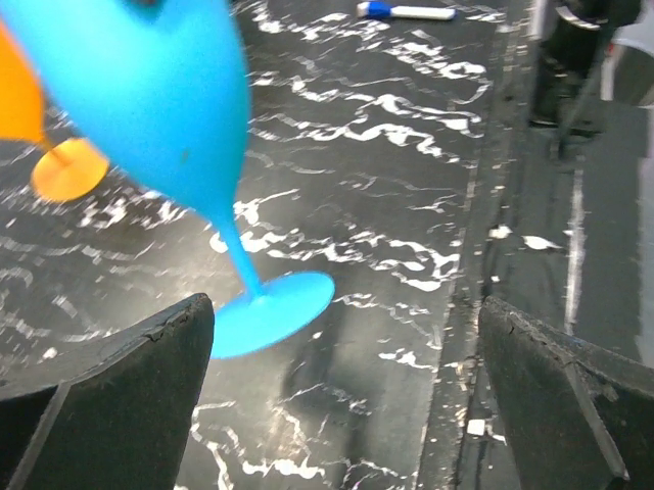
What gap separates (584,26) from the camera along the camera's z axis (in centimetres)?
39.4

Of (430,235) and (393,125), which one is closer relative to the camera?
(430,235)

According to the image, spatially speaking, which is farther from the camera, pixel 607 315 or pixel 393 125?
pixel 393 125

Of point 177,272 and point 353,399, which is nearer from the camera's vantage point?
point 353,399

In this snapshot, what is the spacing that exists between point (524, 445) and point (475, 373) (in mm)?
240

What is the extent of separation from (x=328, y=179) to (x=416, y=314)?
0.154 m

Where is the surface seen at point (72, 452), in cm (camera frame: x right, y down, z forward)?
(-4.3, 3.5, 7.6)

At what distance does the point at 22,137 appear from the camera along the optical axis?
1.270 ft

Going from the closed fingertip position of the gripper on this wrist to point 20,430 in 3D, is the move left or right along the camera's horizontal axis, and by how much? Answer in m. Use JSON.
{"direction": "left", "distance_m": 0.050}

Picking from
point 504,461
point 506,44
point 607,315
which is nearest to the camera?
point 504,461

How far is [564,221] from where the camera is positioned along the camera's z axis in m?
0.380

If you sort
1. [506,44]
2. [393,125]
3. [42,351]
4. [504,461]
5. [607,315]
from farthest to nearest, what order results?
[506,44], [393,125], [42,351], [607,315], [504,461]

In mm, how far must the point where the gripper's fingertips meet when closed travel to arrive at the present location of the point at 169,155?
90

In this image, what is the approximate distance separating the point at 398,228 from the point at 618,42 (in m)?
0.347

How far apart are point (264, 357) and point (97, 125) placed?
0.750ft

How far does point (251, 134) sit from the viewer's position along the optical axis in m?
0.456

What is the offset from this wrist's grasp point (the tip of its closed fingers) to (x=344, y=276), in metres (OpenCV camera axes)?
(0.010, 0.007, 0.227)

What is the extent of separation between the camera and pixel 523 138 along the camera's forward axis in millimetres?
425

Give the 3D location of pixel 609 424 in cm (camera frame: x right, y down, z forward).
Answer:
(4.8, 3.0, 7.1)

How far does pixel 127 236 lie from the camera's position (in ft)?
1.356

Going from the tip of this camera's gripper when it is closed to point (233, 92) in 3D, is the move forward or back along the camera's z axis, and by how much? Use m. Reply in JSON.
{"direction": "forward", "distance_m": 0.033}

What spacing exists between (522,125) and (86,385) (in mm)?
451

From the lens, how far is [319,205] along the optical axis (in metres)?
0.410

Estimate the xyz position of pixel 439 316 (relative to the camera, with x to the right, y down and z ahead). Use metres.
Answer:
(0.092, 0.058, 0.352)

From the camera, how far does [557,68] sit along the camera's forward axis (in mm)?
442

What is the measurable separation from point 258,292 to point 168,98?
0.101 metres

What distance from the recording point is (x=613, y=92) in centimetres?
44.0
